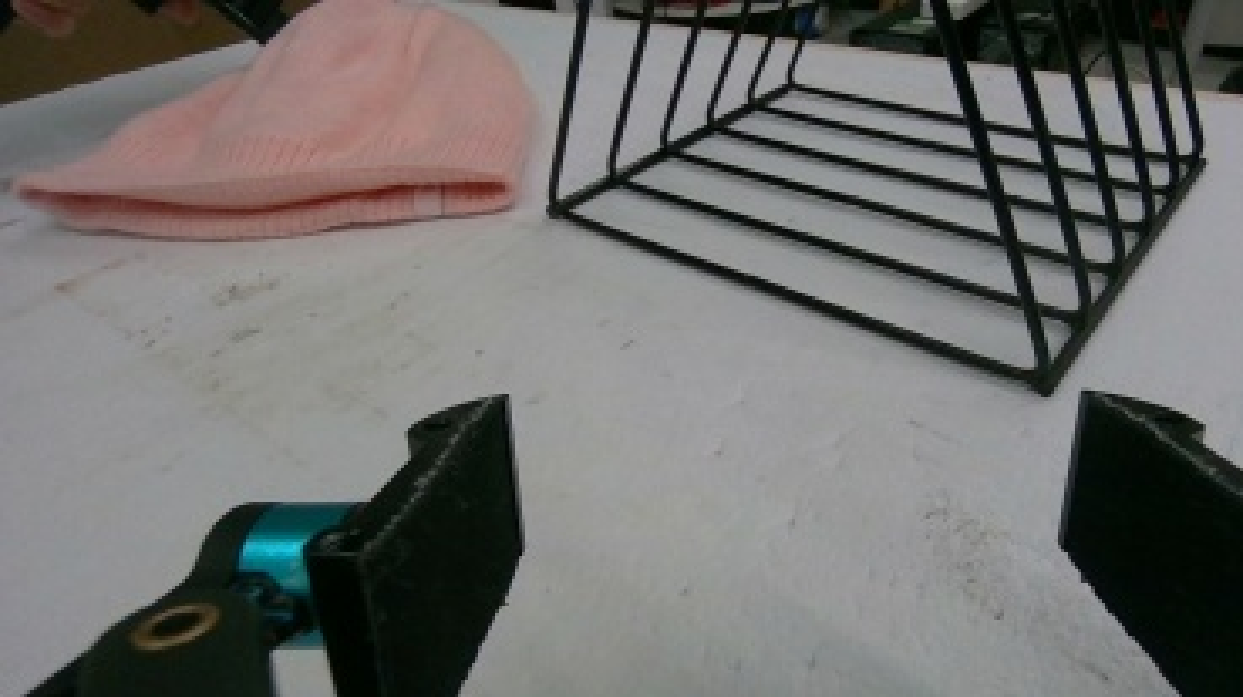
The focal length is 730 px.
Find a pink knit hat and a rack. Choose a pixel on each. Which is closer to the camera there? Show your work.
Pink knit hat: pixel (365, 129), depth: about 31.4 cm
Rack: pixel (948, 217), depth: about 25.6 cm
Depths: 25.6 < 31.4
Answer: rack
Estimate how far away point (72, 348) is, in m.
0.235
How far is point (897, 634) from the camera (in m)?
0.137
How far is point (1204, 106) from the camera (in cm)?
31.5
